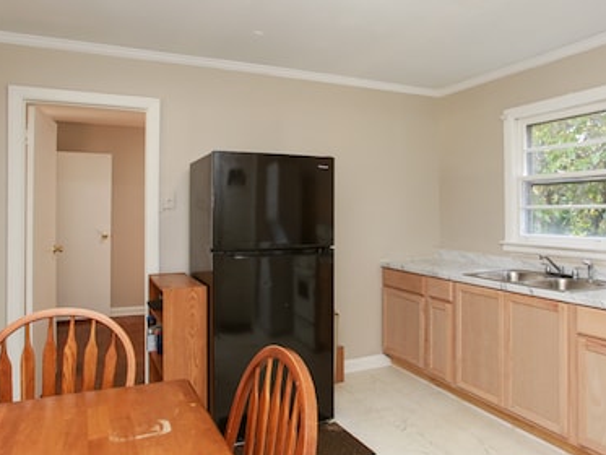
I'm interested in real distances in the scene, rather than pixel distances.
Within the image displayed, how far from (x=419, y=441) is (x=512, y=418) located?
607mm

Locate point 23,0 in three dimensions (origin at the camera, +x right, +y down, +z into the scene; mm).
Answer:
(-1401, -1145, 2523)

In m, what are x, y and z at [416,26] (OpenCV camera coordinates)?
(0.66, -1.16, 2.78)

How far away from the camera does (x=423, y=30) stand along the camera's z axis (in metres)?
2.83

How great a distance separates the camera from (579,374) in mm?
2458

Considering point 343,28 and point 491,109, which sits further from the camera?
point 491,109

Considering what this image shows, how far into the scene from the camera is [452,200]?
162 inches

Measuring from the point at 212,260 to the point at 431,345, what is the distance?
172cm

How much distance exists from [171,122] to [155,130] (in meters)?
0.13

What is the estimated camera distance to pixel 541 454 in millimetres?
2638

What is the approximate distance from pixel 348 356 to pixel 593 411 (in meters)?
1.90

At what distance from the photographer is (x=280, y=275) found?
2920 millimetres

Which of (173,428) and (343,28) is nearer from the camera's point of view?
(173,428)

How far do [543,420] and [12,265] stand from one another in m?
3.15

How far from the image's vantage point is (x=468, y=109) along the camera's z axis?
12.9ft

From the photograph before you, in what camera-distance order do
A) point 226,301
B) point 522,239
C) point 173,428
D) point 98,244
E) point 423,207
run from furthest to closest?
point 98,244 > point 423,207 > point 522,239 > point 226,301 > point 173,428

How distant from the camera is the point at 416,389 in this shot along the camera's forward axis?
11.8 ft

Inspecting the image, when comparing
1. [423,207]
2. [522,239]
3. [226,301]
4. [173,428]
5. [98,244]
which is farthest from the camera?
[98,244]

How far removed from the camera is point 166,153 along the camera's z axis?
335 cm

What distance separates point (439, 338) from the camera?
11.2 ft

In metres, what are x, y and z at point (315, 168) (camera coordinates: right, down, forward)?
(0.08, -0.36, 3.00)

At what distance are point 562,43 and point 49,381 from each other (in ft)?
10.6

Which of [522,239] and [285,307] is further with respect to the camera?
[522,239]
